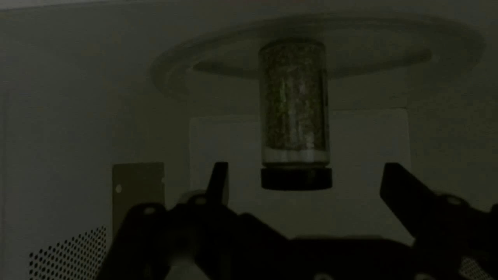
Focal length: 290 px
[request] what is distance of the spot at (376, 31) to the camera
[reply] About 172 millimetres.
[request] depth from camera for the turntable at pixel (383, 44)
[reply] About 197 millimetres.
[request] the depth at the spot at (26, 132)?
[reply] About 172 millimetres.
